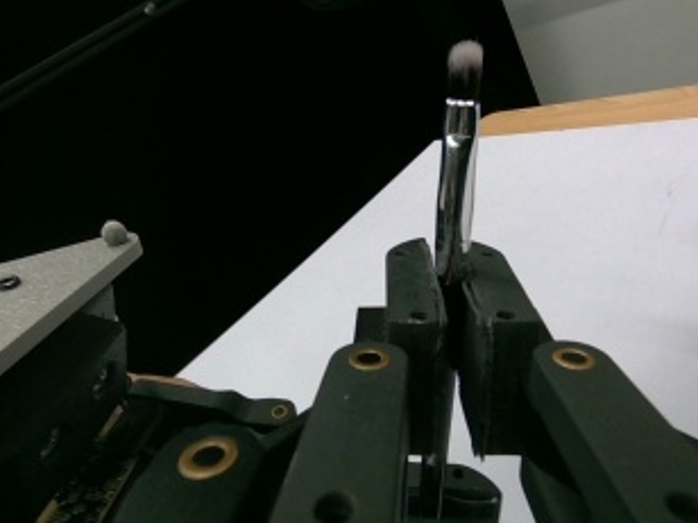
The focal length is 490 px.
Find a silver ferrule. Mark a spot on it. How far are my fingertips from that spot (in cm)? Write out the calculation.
Where the fingertips would meet: at (436, 279), depth ≈ 11.2 cm
Silver ferrule: at (458, 170), depth ≈ 8.7 cm
Ahead = object depth − fingertip depth = 8.7 − 11.2 = -2.5 cm
Right of the fingertips ≈ 0.2 cm
Down from the fingertips ≈ -2.1 cm
Total distance = √(ahead² + right² + down²) = √((-2.5)² + 0.2² + (-2.1)²) = 3.3 cm
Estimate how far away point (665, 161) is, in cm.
37.2
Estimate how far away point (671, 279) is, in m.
0.284
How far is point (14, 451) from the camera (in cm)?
9.9
